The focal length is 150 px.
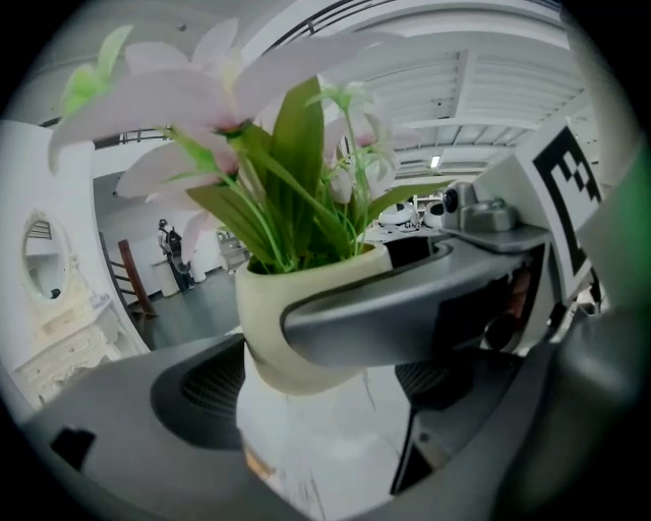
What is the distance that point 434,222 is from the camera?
100.1 centimetres

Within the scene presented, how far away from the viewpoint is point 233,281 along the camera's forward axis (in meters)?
2.809

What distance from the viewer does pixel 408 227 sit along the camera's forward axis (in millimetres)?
1103
